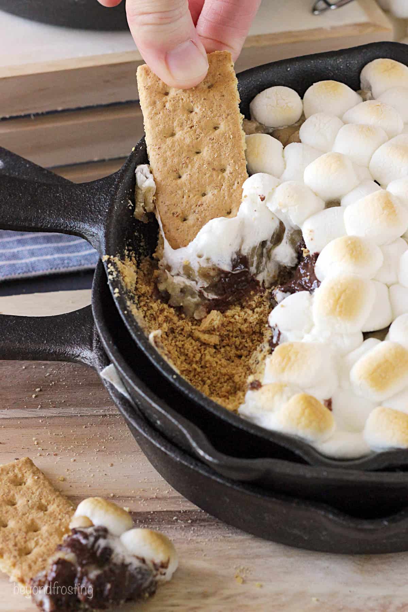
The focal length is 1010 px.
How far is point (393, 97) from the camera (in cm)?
33.0
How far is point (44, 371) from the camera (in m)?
0.350
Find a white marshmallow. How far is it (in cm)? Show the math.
Position in the image: (303, 368)
Endpoints: (266, 358), (336, 376)
Span in pixels = sqrt((336 - 266)**2 + (376 - 358)**2) = 72 px
Physical span ~ 2.0 cm
Depth = focal length * physical span / span in pixels = 1010 * 2.0 / 72 = 28.1 cm
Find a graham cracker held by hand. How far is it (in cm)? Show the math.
Position in the image: (194, 148)
Endpoints: (185, 245), (209, 54)
Span in pixels = sqrt((209 - 185)**2 + (245 - 54)**2) = 193 px
Physical span ~ 6.1 cm
Depth = focal length * physical span / span in pixels = 1010 * 6.1 / 193 = 31.9 cm
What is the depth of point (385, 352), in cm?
27.1
